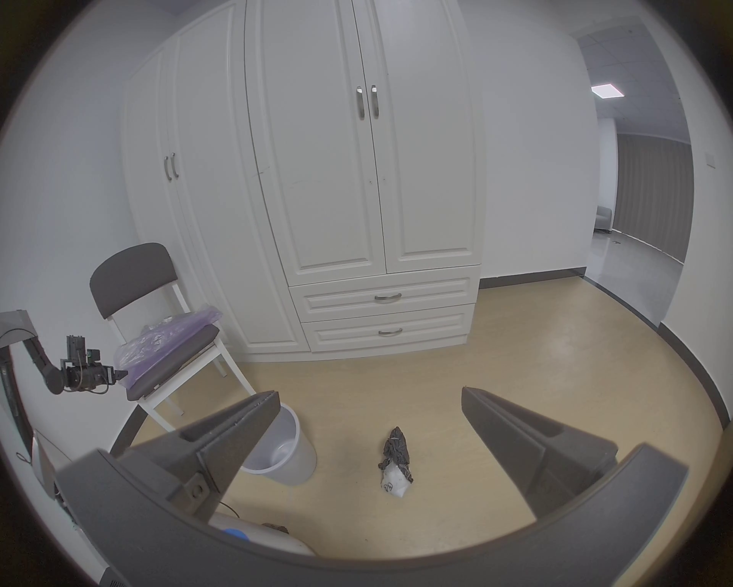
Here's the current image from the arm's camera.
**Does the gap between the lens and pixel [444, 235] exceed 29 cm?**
yes

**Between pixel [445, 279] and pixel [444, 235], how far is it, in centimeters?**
It comes to 18.0 cm.

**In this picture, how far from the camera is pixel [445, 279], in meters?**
About 0.770 m.

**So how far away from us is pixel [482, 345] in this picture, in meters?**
It's roughly 0.932 m from the lens.

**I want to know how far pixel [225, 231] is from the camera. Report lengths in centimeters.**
Around 65.3 cm.

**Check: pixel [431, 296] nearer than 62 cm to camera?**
no

